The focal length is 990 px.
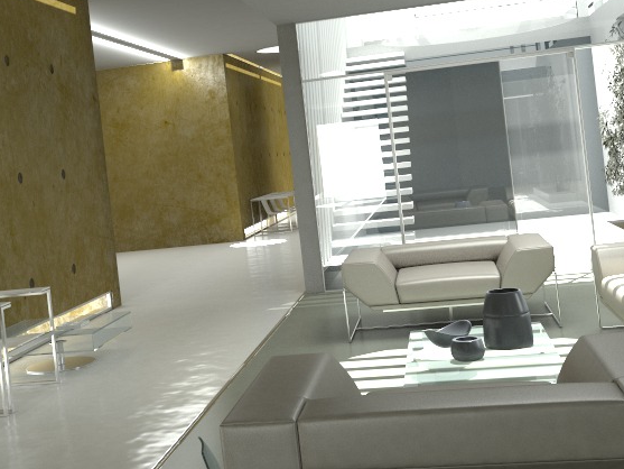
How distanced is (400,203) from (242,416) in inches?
266

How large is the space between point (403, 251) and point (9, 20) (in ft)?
12.7

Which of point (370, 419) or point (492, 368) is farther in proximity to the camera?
point (492, 368)

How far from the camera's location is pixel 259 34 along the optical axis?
15.1 m

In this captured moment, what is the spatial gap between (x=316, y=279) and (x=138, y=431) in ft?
15.8

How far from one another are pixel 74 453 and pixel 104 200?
18.2 feet

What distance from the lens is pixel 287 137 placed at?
23.9 m

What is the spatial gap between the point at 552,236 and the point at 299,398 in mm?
6767

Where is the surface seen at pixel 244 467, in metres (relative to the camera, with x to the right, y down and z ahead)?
(-0.21, 0.72, 3.15)

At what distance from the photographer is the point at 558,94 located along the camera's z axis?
956 cm

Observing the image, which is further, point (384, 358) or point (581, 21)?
point (581, 21)

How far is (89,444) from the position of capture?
5204mm

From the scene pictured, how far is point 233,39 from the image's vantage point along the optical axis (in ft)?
50.6

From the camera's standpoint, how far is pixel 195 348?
25.1 ft

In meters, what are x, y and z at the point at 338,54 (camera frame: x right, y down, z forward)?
(0.27, -1.78, 9.81)

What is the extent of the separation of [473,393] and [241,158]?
49.1 feet

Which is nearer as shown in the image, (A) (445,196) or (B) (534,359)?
(B) (534,359)

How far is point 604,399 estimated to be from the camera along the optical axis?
9.91ft

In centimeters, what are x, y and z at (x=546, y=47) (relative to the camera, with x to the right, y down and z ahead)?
(222, -178, 958)

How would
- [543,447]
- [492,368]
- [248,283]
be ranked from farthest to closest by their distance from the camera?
[248,283]
[492,368]
[543,447]

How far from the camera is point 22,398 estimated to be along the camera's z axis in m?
6.45

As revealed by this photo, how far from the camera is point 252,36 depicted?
1529 cm

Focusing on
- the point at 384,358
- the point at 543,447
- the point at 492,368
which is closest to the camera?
the point at 543,447
